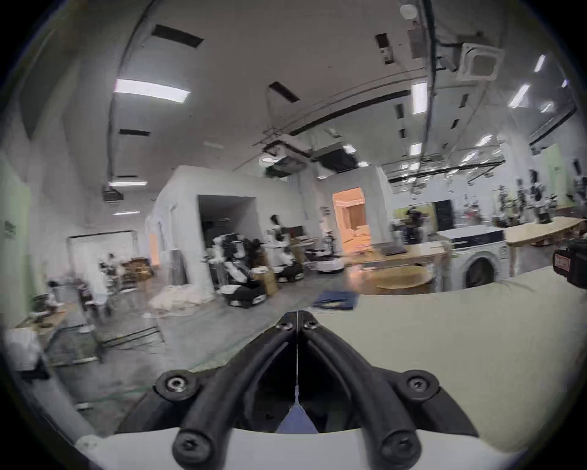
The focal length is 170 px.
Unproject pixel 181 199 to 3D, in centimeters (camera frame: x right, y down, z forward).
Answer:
(-250.3, -80.7, 332.5)

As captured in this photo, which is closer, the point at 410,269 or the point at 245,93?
the point at 410,269

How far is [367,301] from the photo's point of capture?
1012 millimetres

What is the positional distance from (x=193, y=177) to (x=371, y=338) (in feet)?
14.495

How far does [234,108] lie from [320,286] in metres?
5.594

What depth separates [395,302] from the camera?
2.916 feet

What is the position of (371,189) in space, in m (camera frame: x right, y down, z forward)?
(2.791, -1.656, 5.751)

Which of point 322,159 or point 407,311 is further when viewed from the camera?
point 322,159

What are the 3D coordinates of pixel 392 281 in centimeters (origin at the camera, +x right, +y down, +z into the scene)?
(102.1, 47.4, 157.6)

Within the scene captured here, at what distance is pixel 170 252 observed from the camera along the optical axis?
3343mm

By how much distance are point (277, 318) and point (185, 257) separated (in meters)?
2.601

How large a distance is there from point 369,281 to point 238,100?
18.479 ft

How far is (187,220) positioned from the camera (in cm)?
339.5

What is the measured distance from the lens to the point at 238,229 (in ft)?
18.307

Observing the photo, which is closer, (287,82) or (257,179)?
(287,82)

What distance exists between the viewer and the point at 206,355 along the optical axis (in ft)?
4.523

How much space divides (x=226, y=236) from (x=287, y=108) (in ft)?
15.530

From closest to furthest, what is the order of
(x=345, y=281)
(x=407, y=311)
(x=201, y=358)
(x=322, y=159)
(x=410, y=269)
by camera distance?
(x=407, y=311), (x=201, y=358), (x=410, y=269), (x=345, y=281), (x=322, y=159)

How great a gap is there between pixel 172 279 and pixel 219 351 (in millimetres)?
2710

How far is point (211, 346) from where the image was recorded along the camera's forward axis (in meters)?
1.546

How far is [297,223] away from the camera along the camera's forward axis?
6355 mm

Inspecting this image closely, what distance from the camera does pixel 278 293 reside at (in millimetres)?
3123

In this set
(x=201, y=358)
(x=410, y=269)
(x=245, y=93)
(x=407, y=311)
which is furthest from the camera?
(x=245, y=93)
